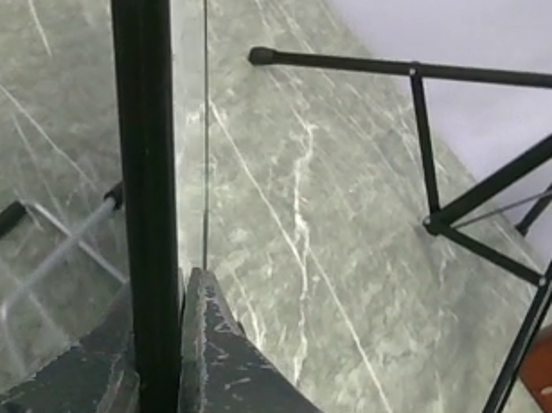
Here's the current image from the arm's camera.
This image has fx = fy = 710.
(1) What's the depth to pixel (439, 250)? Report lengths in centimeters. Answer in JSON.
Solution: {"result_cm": 73}
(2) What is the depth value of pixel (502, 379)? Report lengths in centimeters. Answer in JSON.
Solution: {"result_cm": 56}
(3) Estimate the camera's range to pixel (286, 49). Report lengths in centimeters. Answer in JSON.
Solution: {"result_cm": 78}
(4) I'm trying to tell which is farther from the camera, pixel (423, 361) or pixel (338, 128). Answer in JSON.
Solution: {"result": "pixel (338, 128)"}
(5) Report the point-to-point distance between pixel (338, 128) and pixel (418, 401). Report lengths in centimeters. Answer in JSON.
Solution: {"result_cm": 30}
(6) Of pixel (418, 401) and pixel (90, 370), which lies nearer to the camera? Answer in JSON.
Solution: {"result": "pixel (90, 370)"}
